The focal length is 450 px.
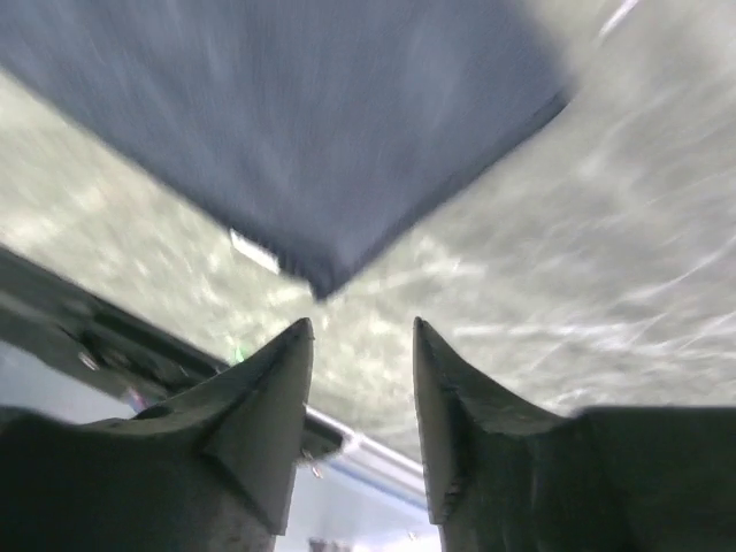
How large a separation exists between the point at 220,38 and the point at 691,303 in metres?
0.217

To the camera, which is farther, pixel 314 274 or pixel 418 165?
pixel 314 274

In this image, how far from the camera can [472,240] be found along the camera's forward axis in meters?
0.193

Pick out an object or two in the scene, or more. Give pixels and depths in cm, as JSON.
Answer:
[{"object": "towel", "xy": [311, 127], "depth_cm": 16.9}, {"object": "small white tag", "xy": [255, 251], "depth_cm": 22.2}]

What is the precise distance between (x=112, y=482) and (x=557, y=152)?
15.9cm

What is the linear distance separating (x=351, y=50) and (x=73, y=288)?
23.1 cm

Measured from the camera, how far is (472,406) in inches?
3.09

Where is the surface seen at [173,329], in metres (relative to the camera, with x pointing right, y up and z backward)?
(-0.130, -0.035, -0.286)

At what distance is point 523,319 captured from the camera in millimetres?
222

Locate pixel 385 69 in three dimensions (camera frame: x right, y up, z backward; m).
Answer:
(0.003, 0.068, -0.149)

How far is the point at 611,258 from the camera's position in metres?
0.187

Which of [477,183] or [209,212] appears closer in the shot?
[477,183]

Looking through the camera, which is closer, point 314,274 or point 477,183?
point 477,183

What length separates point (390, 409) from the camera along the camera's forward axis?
309mm

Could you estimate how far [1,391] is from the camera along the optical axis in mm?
405

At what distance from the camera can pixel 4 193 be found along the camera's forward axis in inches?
8.82

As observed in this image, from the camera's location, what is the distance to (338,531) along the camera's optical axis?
528mm

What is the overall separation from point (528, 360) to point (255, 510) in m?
0.192
